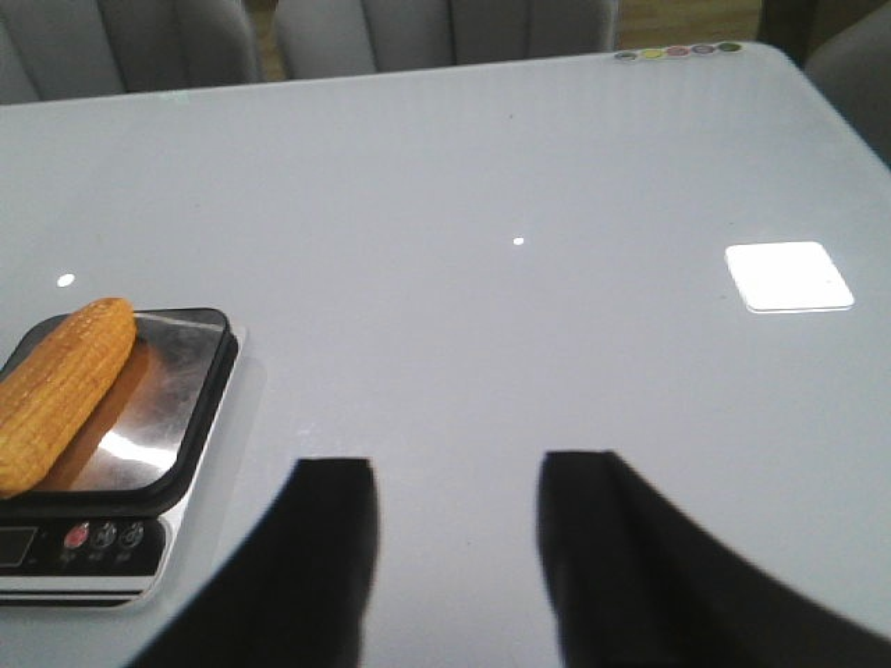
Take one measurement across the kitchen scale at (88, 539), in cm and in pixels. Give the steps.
Actual size ≈ 18.6 cm
Edges: (60, 604), (158, 310)
Size in pixels = sqrt((158 - 60)^2 + (604 - 310)^2) = 310 px
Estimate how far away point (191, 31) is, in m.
1.005
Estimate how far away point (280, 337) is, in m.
0.479
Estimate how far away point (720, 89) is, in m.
0.686
